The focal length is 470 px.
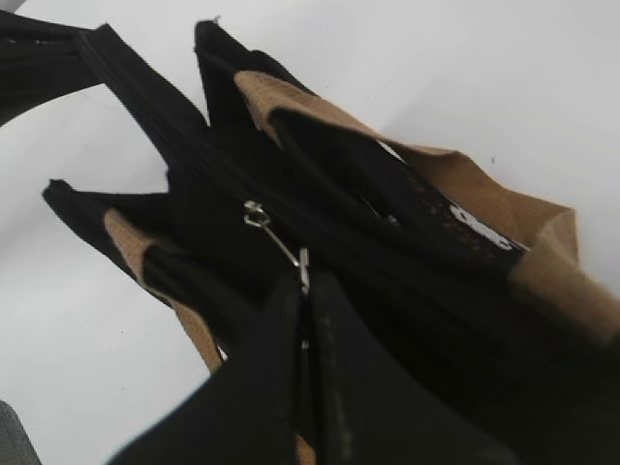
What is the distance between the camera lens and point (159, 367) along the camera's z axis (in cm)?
34.2

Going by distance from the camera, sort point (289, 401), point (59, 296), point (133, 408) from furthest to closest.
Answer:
point (59, 296), point (133, 408), point (289, 401)

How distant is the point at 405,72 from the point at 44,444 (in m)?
0.386

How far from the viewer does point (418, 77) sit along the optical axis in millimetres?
340

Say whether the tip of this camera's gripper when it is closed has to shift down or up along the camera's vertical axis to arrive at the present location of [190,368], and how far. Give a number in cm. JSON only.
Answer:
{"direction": "down", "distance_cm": 8.1}

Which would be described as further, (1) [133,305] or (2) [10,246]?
(2) [10,246]

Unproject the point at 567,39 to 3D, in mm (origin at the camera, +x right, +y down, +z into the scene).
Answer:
(163, -113, 307)

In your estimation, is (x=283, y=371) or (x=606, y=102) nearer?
(x=283, y=371)

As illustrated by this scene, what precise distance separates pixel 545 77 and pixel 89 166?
0.375 metres

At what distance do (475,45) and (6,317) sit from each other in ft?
1.439

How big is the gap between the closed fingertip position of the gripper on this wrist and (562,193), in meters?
0.222

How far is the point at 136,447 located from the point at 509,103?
1.017ft

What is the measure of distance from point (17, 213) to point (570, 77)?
0.470m

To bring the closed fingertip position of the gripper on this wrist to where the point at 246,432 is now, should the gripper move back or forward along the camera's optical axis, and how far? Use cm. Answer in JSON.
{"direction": "back", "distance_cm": 6.1}

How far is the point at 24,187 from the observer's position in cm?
45.7

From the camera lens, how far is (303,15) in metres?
0.396

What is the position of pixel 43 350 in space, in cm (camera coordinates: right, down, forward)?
(-21.9, 11.0, 39.0)

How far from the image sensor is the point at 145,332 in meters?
0.355

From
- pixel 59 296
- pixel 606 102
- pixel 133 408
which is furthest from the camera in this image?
pixel 59 296

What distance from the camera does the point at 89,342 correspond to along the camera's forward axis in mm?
375

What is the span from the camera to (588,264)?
0.876 ft

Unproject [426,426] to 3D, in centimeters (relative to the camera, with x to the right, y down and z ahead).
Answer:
(1.5, 2.7, 6.2)

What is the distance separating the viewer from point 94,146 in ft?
1.435

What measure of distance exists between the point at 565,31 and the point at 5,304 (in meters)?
0.488

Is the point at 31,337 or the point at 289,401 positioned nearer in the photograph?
the point at 289,401

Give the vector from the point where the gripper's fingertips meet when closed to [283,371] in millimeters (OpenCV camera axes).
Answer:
(-4, 0, -44)

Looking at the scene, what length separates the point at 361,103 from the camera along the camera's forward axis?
0.350m
